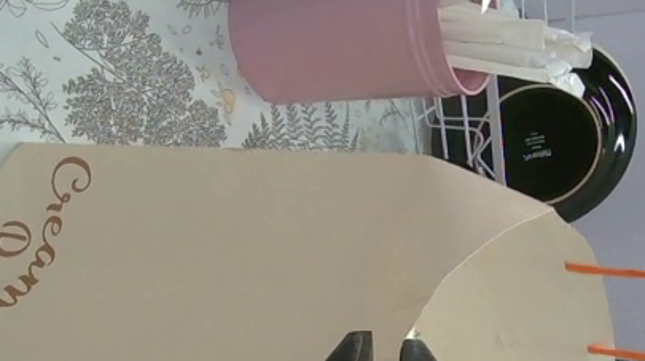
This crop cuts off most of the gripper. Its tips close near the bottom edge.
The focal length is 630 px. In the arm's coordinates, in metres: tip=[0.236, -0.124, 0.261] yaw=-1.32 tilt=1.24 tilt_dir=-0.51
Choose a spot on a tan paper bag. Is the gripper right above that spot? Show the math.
Tan paper bag: pixel (145, 295)
Spot straight below the gripper: left of the image
Offset right in the image ≈ 0.016 m
Offset up in the image ≈ 0.003 m
Image right, in the arm's axes = (cos(yaw), sin(yaw)) = (cos(-1.32), sin(-1.32)) = (0.248, -0.969)
Image up, in the arm's axes = (-sin(yaw), cos(yaw)) = (0.969, 0.248)
Move = offset right × image right + offset up × image up = 0.016 × (0.248, -0.969) + 0.003 × (0.969, 0.248) = (0.007, -0.015) m
New position = tip + move = (0.236, -0.124) + (0.007, -0.015) = (0.243, -0.139) m
Length of the move = √(0.007² + (-0.015)²) = 0.017 m
Lined up (within 0.02 m)? 0.017 < 0.02, so yes
